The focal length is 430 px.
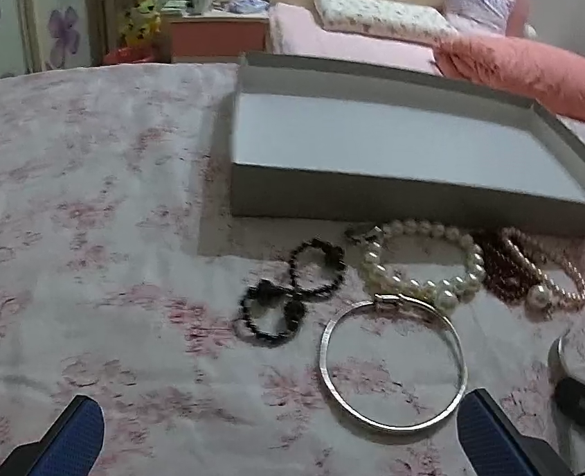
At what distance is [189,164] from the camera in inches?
11.00

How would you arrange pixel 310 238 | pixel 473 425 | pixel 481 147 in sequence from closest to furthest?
pixel 473 425, pixel 310 238, pixel 481 147

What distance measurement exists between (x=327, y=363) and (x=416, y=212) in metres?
0.115

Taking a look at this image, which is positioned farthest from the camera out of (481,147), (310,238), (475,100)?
(475,100)

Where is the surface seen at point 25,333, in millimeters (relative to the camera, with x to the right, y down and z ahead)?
(-124, 42, 166)

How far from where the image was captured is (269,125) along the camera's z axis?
0.333 metres

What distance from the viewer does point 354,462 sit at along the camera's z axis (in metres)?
0.144

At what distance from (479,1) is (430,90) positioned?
207.1 cm

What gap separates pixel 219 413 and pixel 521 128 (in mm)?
427

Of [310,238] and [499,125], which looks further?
[499,125]

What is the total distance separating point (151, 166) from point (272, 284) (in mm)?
134

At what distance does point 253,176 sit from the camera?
0.740 feet

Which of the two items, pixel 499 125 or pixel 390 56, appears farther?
pixel 390 56

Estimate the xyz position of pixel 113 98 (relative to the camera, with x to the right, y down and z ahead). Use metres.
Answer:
(-0.164, -0.132, 0.358)

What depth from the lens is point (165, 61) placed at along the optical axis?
1.937m

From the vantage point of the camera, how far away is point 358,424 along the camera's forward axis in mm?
157

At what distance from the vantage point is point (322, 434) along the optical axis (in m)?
0.152

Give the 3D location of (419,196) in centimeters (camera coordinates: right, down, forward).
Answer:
(7.4, -2.5, 23.9)

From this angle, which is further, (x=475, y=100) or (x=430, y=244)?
(x=475, y=100)

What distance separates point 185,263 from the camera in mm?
212

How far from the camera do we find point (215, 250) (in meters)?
0.222

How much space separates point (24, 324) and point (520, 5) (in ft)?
8.987

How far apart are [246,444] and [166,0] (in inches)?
91.42
